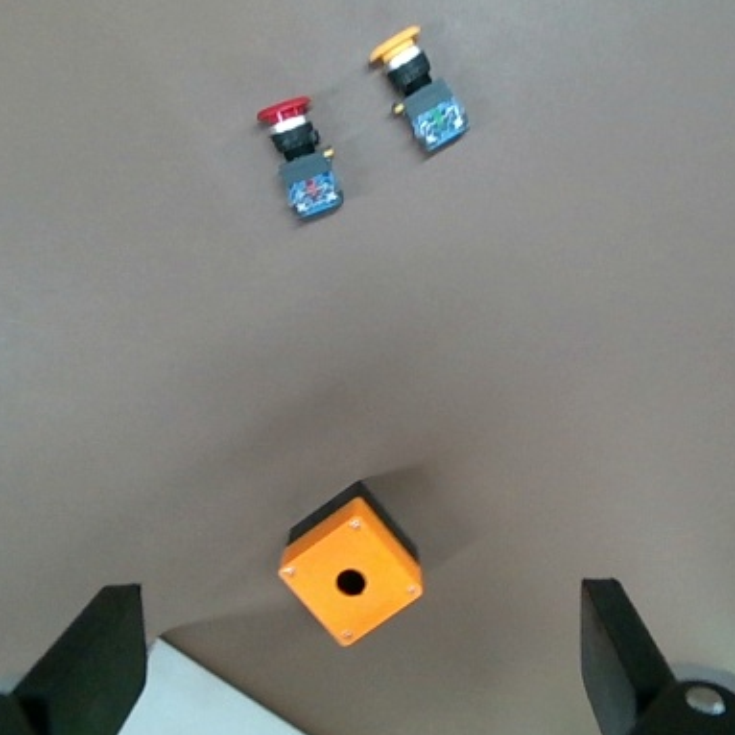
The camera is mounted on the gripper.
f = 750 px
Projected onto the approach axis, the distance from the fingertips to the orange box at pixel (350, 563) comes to 0.34 m.
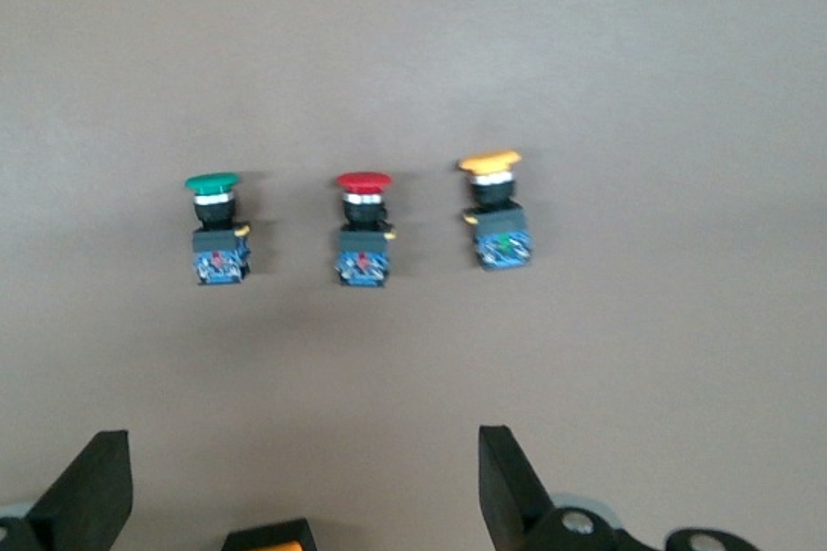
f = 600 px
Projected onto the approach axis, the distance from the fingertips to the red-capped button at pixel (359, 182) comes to 0.24 m.
